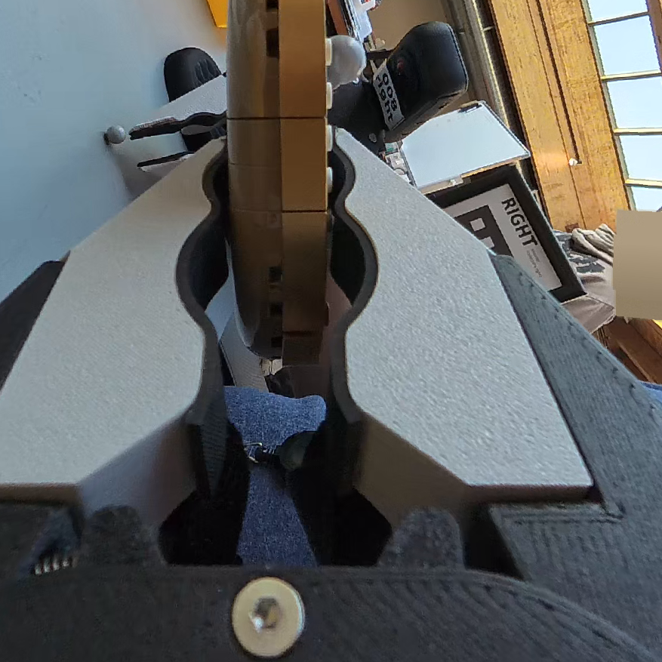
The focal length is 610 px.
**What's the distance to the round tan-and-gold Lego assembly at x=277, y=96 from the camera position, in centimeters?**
Somewhere near 9.5 cm.

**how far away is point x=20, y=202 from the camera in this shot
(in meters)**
Around 0.222 m.

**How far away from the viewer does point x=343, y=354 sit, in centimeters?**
The camera is 8.0 cm from point x=343, y=354.

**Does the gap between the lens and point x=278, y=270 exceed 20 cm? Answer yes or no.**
No.

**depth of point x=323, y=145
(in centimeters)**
Somewhere near 9.8 cm.

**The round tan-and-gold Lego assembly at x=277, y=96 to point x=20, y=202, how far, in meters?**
Around 0.169 m, point to point.

